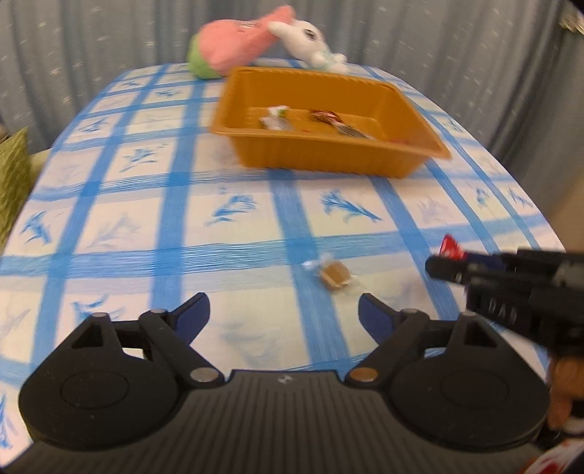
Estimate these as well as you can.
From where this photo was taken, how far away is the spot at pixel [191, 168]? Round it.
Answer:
About 30 centimeters.
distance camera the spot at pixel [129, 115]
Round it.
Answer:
Around 38 centimeters.
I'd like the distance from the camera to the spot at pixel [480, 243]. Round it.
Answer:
Somewhere near 27 centimeters.
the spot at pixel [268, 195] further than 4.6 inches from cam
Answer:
yes
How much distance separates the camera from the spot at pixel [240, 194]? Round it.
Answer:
Maybe 28 centimeters.
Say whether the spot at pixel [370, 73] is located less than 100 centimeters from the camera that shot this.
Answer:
yes
